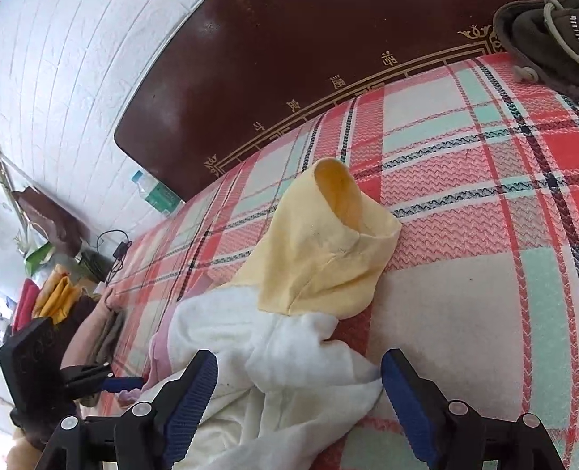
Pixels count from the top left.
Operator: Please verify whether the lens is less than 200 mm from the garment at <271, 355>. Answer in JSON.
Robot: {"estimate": true}
